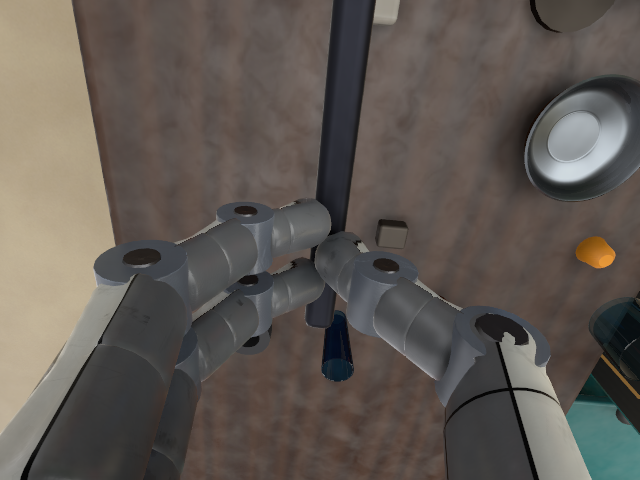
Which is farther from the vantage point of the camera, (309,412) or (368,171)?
(309,412)

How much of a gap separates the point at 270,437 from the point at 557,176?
0.581 meters

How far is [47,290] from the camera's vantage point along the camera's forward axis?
1489 mm

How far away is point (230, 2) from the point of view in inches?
13.65

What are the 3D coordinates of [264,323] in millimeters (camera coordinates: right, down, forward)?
(-17, 26, 116)

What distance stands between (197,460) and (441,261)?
1.850 feet

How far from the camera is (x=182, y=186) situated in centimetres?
43.1

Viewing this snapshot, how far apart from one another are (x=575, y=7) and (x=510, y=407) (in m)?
0.412

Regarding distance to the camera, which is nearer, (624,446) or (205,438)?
(205,438)

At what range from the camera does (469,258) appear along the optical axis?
0.465 meters

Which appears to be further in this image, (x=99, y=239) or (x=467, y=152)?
(x=99, y=239)

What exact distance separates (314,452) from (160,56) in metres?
0.641

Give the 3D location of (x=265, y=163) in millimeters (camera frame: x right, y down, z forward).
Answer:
(-61, -86, 416)

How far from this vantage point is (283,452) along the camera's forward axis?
2.134 feet

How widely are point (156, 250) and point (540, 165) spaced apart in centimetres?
42.8

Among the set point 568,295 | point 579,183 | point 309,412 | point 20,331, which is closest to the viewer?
point 579,183

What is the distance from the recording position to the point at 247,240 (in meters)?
0.095

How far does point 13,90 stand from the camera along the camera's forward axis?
114.5 centimetres

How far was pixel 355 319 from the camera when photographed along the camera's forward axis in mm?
106

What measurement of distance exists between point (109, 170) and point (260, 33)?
23.0 centimetres

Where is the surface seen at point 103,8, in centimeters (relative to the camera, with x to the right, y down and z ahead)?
(-20.6, -22.0, 35.1)

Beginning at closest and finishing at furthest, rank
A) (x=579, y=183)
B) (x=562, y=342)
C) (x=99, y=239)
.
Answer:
1. (x=579, y=183)
2. (x=562, y=342)
3. (x=99, y=239)

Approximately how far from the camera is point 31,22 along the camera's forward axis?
3.477 feet
